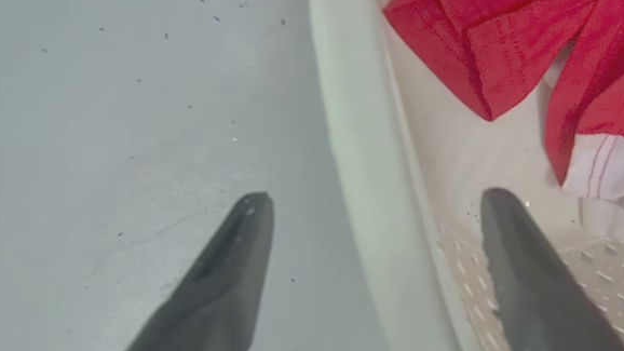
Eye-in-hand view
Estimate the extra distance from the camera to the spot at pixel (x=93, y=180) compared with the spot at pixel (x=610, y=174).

around 4.2 cm

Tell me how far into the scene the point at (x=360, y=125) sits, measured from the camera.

around 8.9 cm

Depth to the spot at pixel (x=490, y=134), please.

around 24.4 cm

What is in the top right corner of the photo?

Red fabric with white trim

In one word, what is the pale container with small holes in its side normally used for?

Storage

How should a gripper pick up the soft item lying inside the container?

Pinch a fold and lift gently

